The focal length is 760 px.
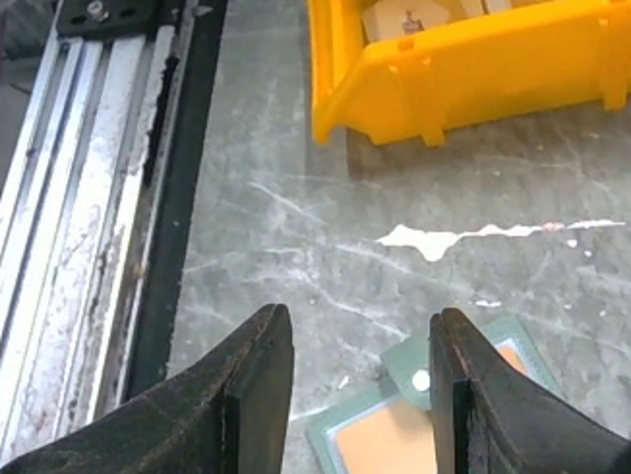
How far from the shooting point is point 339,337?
13.98 inches

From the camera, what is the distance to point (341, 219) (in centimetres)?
38.2

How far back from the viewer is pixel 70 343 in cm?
40.0

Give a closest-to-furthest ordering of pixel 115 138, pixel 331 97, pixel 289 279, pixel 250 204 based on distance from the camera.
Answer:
pixel 331 97 → pixel 289 279 → pixel 250 204 → pixel 115 138

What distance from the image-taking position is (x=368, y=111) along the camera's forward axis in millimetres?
356

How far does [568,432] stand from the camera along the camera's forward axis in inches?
3.20

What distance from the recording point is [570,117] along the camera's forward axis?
0.37 meters

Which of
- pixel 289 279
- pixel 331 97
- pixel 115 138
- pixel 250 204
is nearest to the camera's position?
pixel 331 97

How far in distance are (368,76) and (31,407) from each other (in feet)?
0.76

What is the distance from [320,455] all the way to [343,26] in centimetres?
20.8

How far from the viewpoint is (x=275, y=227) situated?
1.289ft

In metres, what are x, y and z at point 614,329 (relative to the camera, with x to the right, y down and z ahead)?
(0.128, 0.040, 0.316)

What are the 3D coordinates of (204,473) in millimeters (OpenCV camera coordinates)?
(-13, 28, 90)

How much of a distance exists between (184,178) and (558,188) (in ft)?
0.67

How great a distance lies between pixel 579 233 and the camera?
0.34 meters

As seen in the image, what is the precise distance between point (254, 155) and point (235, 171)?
0.01 meters

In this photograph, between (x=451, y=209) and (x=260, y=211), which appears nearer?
(x=451, y=209)

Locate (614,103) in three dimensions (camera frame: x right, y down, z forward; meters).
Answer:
(0.144, -0.064, 0.353)

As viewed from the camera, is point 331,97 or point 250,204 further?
point 250,204

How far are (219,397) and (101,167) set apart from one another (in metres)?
0.37

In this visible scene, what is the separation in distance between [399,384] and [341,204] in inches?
4.32

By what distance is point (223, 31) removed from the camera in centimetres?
46.7

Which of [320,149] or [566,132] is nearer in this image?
[566,132]
